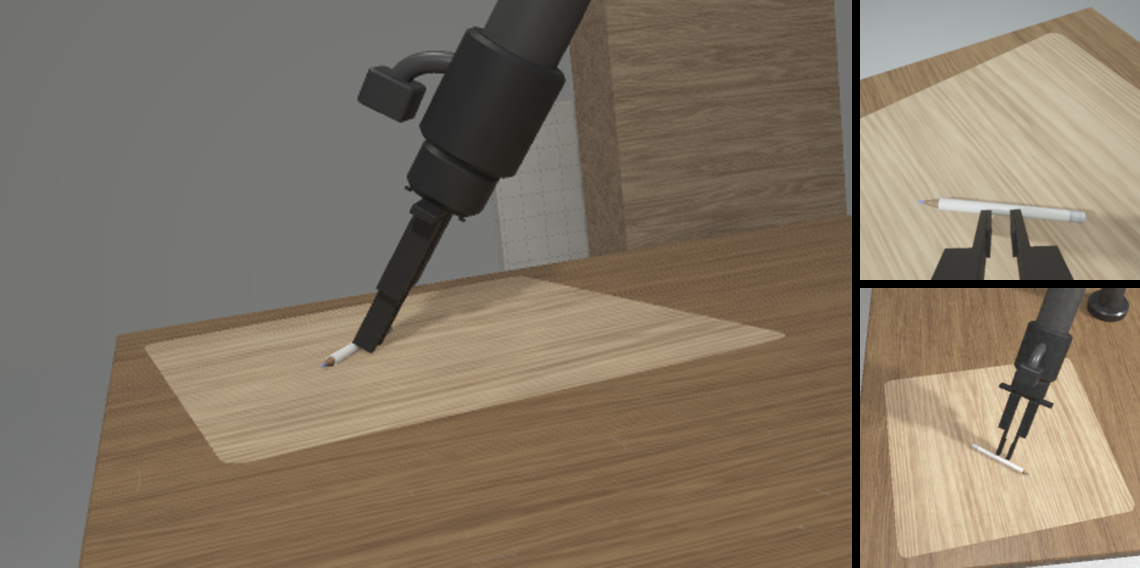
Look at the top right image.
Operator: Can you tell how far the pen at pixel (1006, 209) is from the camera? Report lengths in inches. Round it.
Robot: approx. 6 in
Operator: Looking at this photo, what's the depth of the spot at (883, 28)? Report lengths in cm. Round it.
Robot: approx. 154 cm
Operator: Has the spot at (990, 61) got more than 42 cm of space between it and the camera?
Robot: nope
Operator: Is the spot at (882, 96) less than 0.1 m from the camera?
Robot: nope
